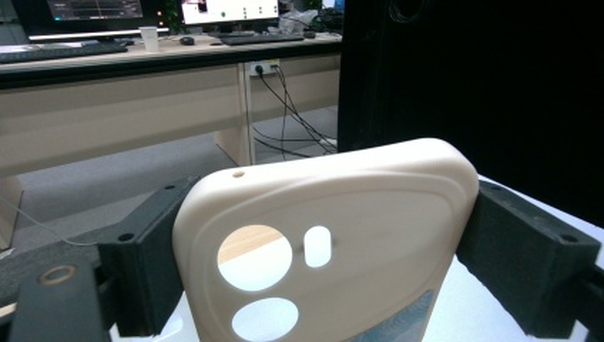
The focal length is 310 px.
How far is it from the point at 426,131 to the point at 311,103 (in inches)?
31.42

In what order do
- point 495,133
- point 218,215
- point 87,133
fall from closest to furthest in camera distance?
point 218,215 < point 495,133 < point 87,133

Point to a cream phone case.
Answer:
[324, 241]

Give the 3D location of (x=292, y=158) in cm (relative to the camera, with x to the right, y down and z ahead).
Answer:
(-5.7, -8.4, 205.2)

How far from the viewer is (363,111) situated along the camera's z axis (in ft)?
4.980

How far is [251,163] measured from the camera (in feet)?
6.210

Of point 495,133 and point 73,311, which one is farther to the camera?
point 495,133

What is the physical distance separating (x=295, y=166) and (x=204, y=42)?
5.722 ft

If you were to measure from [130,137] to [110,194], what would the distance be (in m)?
0.469

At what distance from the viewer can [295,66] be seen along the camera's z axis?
1.741m

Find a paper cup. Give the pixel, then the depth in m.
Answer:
(150, 37), 1.380 m

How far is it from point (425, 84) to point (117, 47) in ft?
4.497

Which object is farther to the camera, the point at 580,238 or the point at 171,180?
the point at 171,180

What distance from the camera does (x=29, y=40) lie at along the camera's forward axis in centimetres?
146.3

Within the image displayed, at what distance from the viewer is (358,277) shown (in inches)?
3.54

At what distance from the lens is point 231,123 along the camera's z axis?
172.6cm

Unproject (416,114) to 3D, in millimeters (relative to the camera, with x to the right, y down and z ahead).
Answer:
(506, -250, 1354)

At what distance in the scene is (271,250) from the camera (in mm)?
436

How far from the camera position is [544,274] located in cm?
6.7
